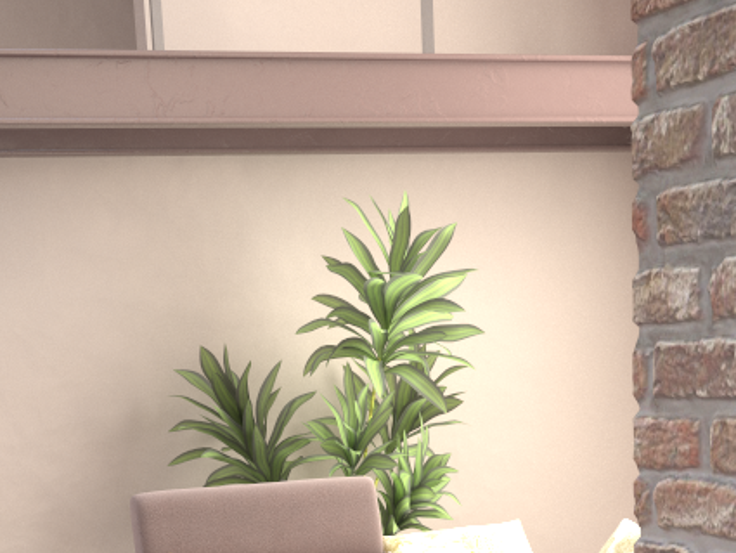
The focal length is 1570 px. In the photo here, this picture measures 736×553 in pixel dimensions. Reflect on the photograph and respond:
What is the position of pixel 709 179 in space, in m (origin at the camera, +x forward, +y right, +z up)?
(1.71, 0.35, 0.09)

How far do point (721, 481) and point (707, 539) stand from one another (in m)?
0.07

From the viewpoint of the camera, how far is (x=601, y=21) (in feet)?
21.3

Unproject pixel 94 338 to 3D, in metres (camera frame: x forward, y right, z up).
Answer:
(5.66, -0.96, -0.21)

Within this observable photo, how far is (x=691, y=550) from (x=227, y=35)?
4494 millimetres

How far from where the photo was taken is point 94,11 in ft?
24.9

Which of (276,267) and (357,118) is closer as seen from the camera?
(357,118)

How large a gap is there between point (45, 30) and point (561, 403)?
2938mm

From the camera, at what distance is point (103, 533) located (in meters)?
5.61

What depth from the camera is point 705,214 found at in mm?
1713

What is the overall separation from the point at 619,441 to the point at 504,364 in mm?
584

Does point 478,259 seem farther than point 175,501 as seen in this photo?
Yes

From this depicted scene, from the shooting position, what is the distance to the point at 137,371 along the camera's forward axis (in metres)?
5.70

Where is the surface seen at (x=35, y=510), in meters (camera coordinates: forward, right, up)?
(5.54, -1.18, -0.80)

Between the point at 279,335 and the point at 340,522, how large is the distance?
43.9 inches

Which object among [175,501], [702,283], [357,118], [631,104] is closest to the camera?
[702,283]

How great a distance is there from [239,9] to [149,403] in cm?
141

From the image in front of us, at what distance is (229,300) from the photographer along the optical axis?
5.83 metres

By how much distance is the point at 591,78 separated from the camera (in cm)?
557

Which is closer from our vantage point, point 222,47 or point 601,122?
point 601,122

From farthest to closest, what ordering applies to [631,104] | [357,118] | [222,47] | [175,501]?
[222,47] > [631,104] > [357,118] > [175,501]

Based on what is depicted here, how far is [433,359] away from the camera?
19.2ft

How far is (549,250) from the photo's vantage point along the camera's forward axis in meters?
6.28
